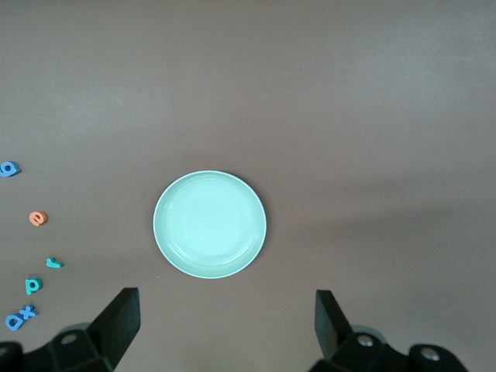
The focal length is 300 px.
the pale green plate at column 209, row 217 left or right of hand:
left
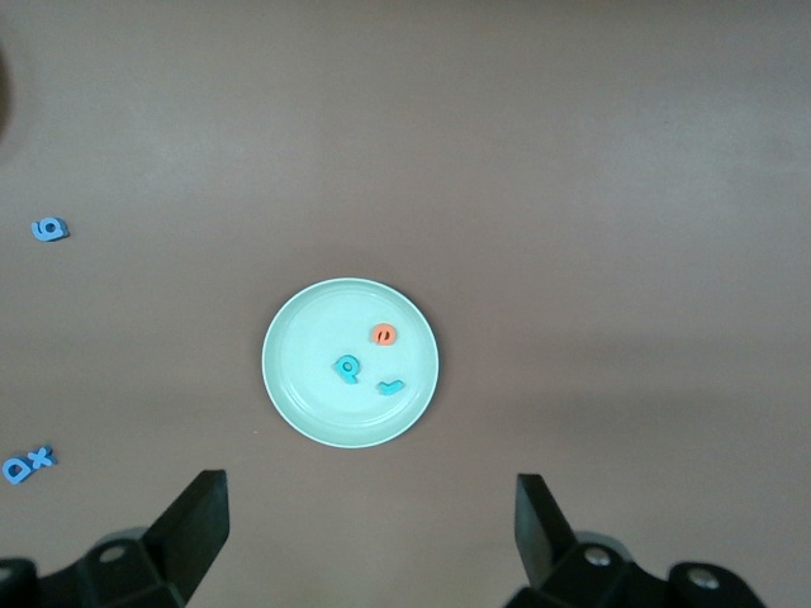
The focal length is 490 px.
the blue plate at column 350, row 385 left or right of hand:
left
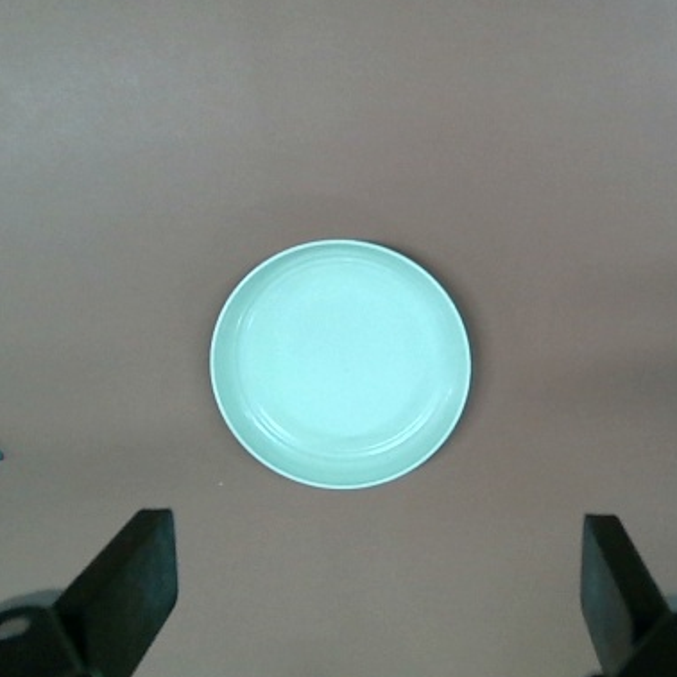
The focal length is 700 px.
the pale green plate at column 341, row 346 left or right of hand:
left
